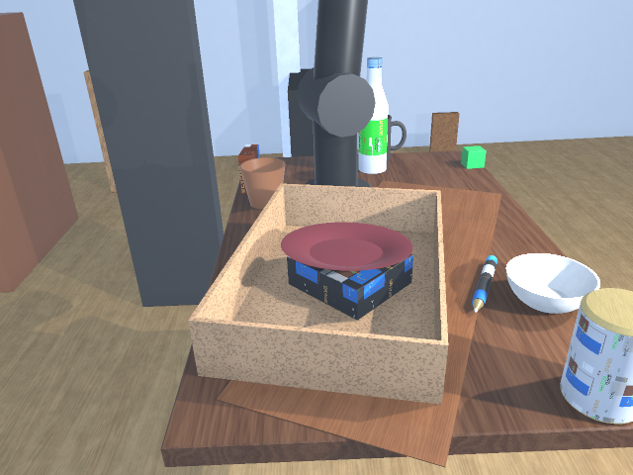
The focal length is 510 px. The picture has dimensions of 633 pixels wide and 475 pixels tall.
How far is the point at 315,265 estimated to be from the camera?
1.991ft

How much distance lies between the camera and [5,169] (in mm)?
2319

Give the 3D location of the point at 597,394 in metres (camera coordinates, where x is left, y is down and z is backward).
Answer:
(-0.261, 0.145, -0.477)

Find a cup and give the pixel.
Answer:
[262,181]

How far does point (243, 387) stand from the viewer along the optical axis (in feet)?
1.79

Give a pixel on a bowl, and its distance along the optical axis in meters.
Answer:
(550, 281), 0.690 meters

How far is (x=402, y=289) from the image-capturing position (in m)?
0.69

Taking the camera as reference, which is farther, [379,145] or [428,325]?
[379,145]

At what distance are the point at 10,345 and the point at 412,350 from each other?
2.01m

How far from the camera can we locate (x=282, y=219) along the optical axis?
0.86m

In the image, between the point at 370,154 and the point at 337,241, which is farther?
the point at 370,154

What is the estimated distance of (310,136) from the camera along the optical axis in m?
2.83

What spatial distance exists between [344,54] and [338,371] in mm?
506

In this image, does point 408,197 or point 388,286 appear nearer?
point 388,286

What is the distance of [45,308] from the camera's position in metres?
2.22

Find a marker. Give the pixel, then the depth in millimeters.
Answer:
(484,283), 678 millimeters

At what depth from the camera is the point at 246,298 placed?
2.257ft

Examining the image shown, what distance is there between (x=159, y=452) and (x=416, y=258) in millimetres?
1157

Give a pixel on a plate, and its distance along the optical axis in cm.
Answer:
[346, 246], 69.4 cm

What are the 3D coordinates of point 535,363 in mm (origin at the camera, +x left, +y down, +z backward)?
(-241, 138, -565)

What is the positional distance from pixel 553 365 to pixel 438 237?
20.4cm
